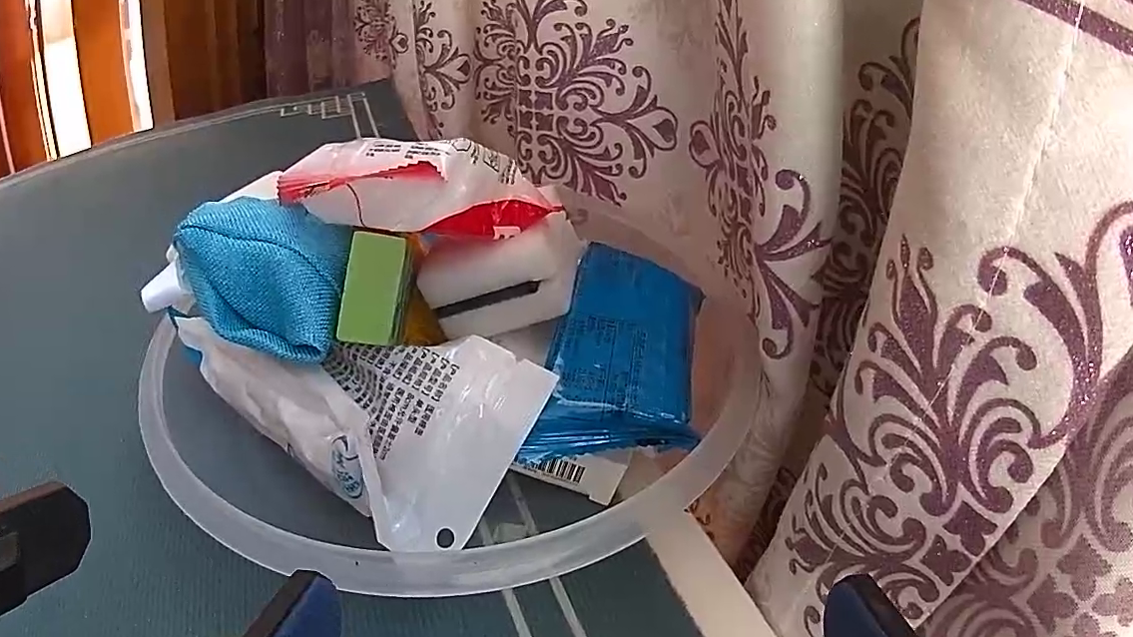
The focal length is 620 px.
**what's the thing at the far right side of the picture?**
it's a cream curtain with a swirly purple pattern.

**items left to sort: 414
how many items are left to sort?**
there are 414 items left to sort.

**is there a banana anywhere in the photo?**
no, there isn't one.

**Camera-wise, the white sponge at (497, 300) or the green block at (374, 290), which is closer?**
The green block.

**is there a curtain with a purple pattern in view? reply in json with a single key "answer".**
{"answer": "yes"}

